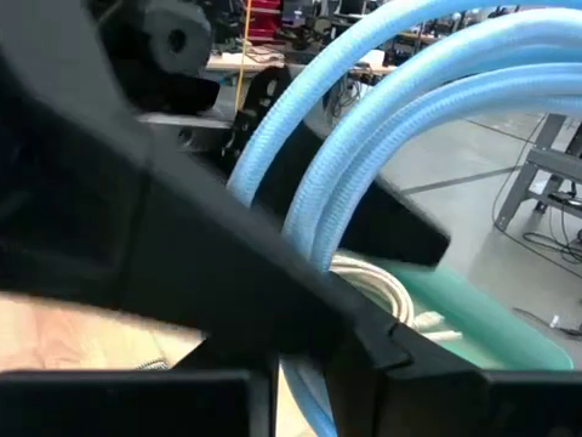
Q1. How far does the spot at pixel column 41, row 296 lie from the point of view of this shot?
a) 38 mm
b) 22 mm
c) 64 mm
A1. c

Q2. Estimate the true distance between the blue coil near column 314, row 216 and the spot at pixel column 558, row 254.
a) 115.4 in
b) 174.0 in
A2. a

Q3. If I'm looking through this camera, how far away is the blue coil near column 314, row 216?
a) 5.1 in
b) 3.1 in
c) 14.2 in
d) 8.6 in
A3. b

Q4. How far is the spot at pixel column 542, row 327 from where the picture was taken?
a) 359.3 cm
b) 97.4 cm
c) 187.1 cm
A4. c

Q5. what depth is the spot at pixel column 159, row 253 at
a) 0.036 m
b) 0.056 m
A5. b

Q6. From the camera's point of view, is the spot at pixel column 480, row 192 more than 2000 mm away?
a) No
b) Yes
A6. b

